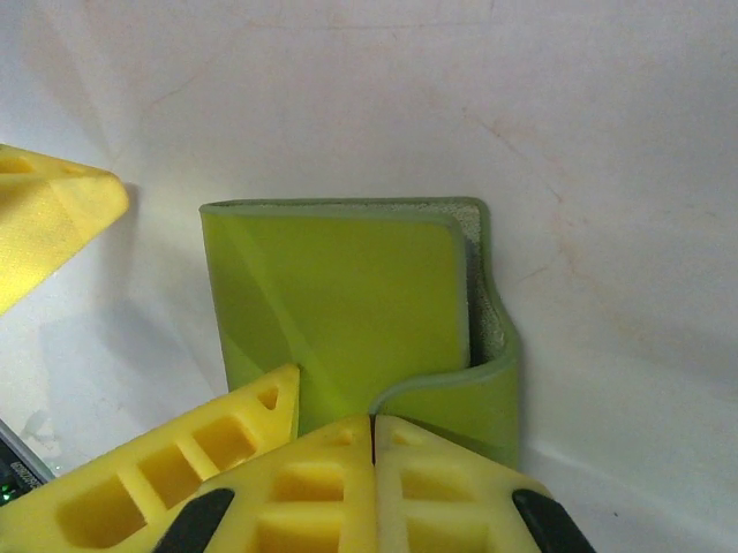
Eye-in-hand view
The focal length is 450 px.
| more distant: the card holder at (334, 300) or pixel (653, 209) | The card holder at (334, 300). |
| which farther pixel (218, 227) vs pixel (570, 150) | Pixel (218, 227). |
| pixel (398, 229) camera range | 9 centimetres. |
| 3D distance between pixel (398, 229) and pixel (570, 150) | 3 centimetres. |
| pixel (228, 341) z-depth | 13 centimetres. |
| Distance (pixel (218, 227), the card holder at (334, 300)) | 4 centimetres. |
